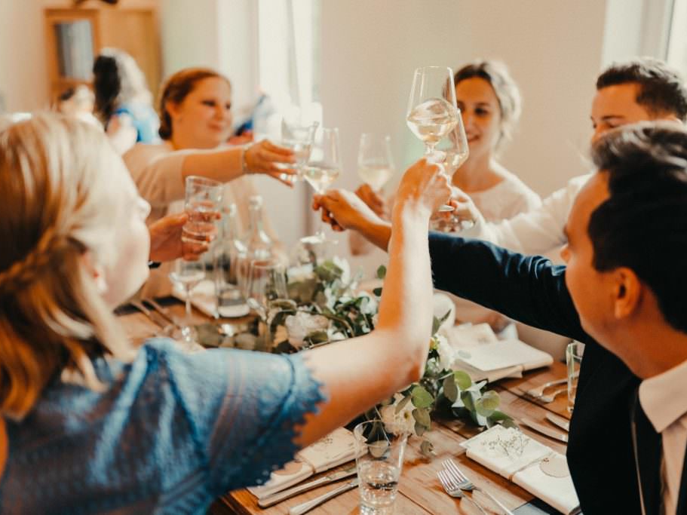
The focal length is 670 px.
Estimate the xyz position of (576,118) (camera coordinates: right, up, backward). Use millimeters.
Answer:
(897, 534, -2569)

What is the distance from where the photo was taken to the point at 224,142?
3.50m

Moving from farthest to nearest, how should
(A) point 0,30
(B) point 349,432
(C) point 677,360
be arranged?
(A) point 0,30 → (B) point 349,432 → (C) point 677,360

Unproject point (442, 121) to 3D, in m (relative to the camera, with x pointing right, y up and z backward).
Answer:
(0.19, 0.26, -1.30)

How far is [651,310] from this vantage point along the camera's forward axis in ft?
2.94

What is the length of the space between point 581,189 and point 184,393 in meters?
0.63

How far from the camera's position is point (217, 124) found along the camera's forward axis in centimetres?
303

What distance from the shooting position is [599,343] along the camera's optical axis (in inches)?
42.1

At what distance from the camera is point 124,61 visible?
422 cm

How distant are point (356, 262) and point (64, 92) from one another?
3.14 metres

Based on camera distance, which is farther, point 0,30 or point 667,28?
point 0,30

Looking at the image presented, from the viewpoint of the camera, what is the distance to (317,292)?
6.01 ft

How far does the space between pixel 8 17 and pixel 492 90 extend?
4614 millimetres

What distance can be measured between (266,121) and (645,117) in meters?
2.84

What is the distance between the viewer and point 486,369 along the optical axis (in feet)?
5.26

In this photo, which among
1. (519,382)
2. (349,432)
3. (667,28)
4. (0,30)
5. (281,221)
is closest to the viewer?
(349,432)

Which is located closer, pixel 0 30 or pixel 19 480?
pixel 19 480

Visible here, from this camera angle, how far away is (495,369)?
1.61 metres

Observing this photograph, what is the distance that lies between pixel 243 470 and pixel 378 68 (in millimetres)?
2877

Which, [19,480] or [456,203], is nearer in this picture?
[19,480]

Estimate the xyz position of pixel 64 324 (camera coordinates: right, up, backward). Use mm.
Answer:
(-310, -75, -748)

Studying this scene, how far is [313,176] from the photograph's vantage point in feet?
5.63

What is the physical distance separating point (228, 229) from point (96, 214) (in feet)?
5.34
